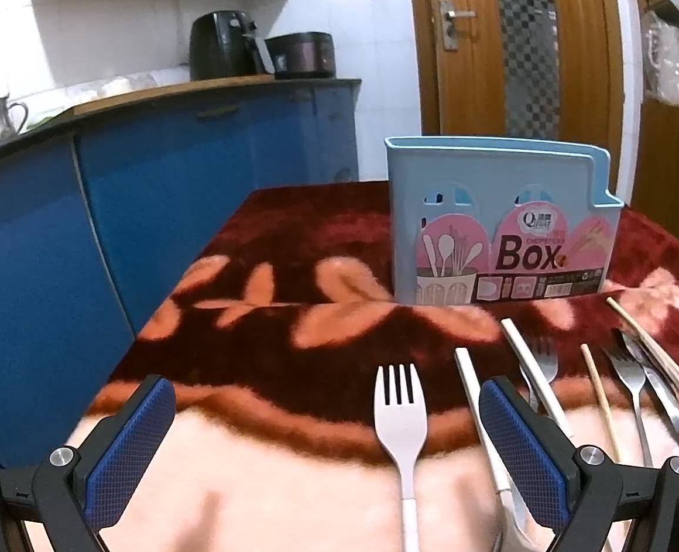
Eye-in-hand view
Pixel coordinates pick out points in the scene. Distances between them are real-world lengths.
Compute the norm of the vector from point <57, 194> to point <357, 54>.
Around 132.7 centimeters
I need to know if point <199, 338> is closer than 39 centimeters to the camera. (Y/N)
Y
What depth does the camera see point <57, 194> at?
Around 42.5 centimeters
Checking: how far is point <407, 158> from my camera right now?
Around 21.4 centimeters
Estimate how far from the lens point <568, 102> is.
Around 103.5 centimeters
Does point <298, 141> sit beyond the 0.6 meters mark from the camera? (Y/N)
Y
